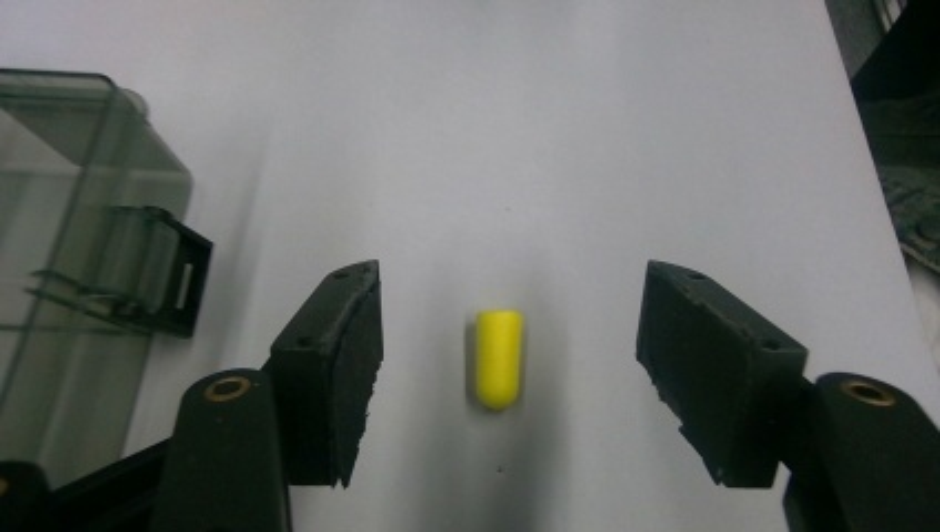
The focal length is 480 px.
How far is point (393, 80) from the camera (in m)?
0.17
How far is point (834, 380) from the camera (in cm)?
6.7
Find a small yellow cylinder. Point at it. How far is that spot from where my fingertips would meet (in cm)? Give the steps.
Where the fingertips would meet: pixel (511, 298), depth: about 11.4 cm
Small yellow cylinder: pixel (499, 357), depth: about 12.5 cm
Ahead = object depth - fingertip depth = 12.5 - 11.4 = 1.1 cm
Right of the fingertips: about -0.2 cm
Down from the fingertips: about 1.6 cm
Total distance = sqrt(ahead^2 + right^2 + down^2) = sqrt(1.1^2 + (-0.2)^2 + 1.6^2) = 2.0 cm
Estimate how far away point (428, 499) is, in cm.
12.4
